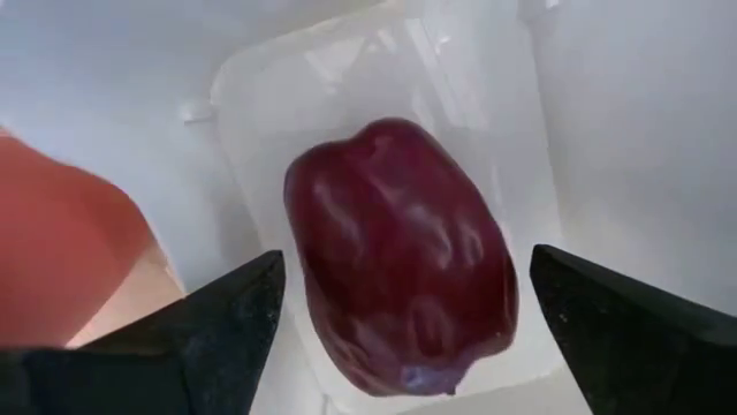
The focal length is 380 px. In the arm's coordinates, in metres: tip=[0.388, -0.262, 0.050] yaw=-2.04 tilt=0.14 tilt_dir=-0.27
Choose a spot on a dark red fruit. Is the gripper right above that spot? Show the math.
Dark red fruit: pixel (396, 254)
Spot straight below the gripper: (401, 271)
Gap right in the picture ≈ -0.002 m
Gap up in the picture ≈ 0.008 m
Picture right, in the arm's axes = (cos(yaw), sin(yaw)) = (cos(-2.04), sin(-2.04)) = (-0.452, -0.892)
Picture up, in the arm's axes = (-sin(yaw), cos(yaw)) = (0.892, -0.452)
Move = gap right * picture right + gap up * picture up = -0.002 * (-0.452, -0.892) + 0.008 * (0.892, -0.452) = (0.008, -0.002) m
New position = tip + move = (0.388, -0.262) + (0.008, -0.002) = (0.396, -0.264) m
Distance to move = sqrt(0.008^2 + (-0.002)^2) = 0.008 m
Lined up (within 0.02 m)? 0.008 < 0.02, so yes
